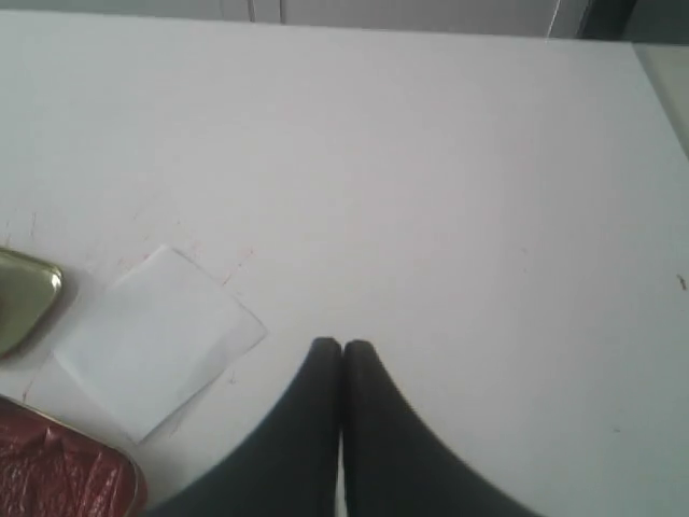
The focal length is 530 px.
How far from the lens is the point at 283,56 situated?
0.597 meters

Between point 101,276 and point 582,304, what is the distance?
1.170 feet

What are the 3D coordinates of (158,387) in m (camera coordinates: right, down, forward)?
(-0.121, 0.101, 0.351)

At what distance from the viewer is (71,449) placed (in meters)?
0.314

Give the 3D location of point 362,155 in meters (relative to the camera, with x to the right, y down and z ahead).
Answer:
(0.018, -0.072, 0.489)

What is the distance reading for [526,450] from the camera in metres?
0.320

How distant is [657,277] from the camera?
39.6 cm

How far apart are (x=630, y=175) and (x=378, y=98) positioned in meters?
0.243

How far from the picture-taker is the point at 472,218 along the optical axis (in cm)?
43.7

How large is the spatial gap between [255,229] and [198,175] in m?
0.087

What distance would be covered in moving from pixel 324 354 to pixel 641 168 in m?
0.460

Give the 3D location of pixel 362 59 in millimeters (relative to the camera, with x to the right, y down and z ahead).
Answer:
(22, -193, 591)

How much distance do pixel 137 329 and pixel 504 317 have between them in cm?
26.0

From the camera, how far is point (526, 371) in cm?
35.1

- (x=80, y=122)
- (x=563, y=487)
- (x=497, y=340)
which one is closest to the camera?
(x=563, y=487)

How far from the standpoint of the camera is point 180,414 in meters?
0.341

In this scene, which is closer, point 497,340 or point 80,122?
point 497,340

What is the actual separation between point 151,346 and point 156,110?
10.56 inches

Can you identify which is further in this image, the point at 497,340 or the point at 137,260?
the point at 137,260

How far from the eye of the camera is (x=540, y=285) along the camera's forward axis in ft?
1.289

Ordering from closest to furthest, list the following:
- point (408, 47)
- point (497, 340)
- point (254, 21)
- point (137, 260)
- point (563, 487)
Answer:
1. point (563, 487)
2. point (497, 340)
3. point (137, 260)
4. point (408, 47)
5. point (254, 21)

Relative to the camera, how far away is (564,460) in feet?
1.037

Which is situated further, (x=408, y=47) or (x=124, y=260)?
(x=408, y=47)
